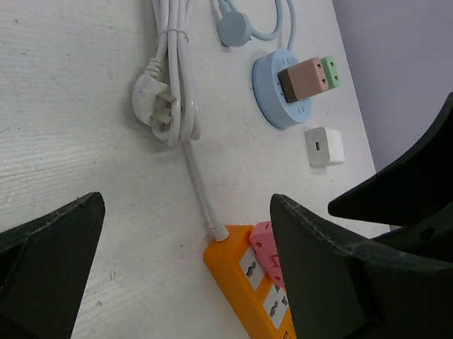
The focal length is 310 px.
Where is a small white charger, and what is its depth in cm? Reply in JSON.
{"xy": [324, 147], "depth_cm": 44.2}
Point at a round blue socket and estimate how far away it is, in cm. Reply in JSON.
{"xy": [269, 105], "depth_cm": 37.5}
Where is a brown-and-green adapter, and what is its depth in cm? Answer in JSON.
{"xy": [308, 78], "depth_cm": 35.0}
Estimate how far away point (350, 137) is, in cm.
59.6
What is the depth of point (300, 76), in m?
0.35
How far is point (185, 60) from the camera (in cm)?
24.8
